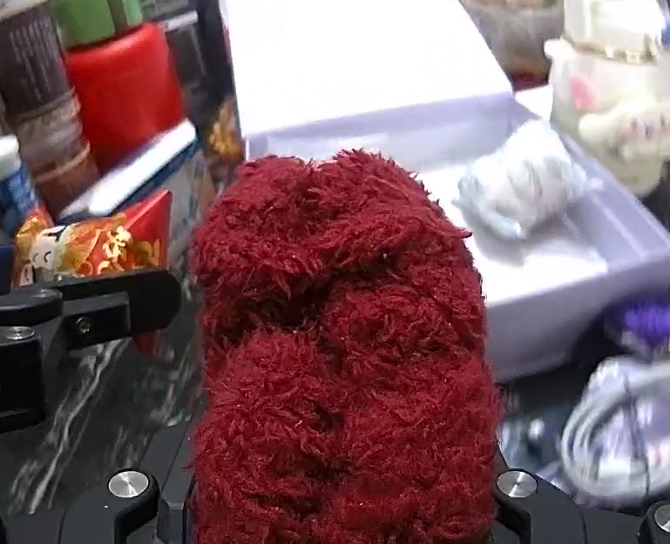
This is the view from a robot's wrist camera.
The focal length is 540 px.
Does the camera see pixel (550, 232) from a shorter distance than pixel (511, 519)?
No
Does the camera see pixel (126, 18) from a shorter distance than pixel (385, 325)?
No
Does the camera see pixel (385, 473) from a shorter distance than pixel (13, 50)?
Yes
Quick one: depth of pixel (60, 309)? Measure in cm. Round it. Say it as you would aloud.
Eleven centimetres
